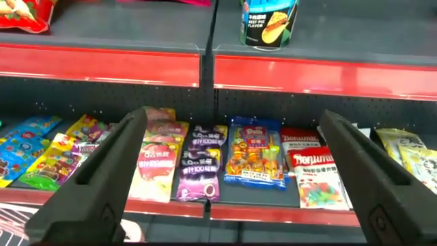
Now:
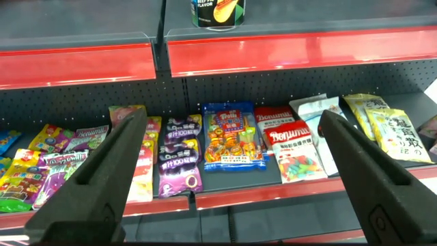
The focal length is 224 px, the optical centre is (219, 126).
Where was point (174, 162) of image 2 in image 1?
[195, 168]
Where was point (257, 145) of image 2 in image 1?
[279, 165]
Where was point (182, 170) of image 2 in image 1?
[202, 177]
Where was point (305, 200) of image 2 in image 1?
[321, 230]
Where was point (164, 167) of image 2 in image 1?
[185, 172]
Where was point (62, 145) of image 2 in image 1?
[95, 135]
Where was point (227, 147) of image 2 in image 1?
[248, 162]
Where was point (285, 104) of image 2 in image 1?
[313, 129]
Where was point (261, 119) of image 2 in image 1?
[287, 139]
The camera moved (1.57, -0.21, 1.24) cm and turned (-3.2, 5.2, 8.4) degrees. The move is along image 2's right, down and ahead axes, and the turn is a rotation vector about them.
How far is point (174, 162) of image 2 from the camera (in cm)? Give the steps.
Same point in image 1: (195, 168)
Lens distortion: small
With the camera's turn undone = (195, 168) rotated by (3.2, -5.2, -8.4) degrees = (180, 160)
Parallax in x = 180 − 174 = 6 px, too small to triangulate
Estimated depth ≈ 61.4 cm
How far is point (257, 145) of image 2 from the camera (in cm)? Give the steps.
Same point in image 1: (279, 165)
Lens distortion: small
With the camera's turn undone = (279, 165) rotated by (3.2, -5.2, -8.4) degrees = (261, 144)
Parallax in x = 261 − 257 = 4 px, too small to triangulate
Estimated depth ≈ 63.2 cm
